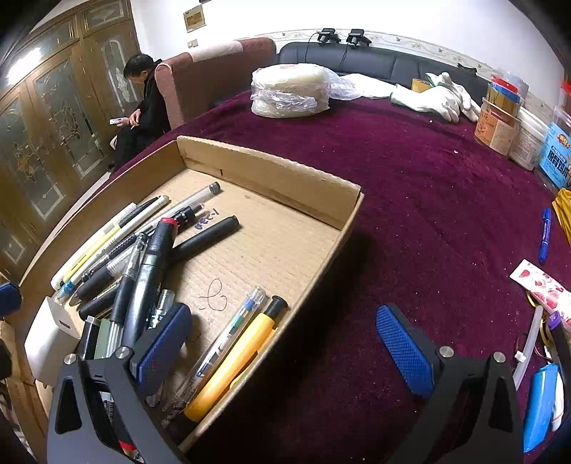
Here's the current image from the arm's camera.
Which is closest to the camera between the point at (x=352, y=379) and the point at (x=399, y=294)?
point at (x=352, y=379)
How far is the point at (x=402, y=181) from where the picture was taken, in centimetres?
18.1
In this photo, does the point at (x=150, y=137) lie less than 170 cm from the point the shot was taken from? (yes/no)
Yes.
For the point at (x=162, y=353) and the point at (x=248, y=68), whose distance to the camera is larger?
point at (x=248, y=68)
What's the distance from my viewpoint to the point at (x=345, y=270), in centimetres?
13.2
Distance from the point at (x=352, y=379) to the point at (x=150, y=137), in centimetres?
165.9
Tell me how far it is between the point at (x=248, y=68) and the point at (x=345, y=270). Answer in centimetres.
164.4
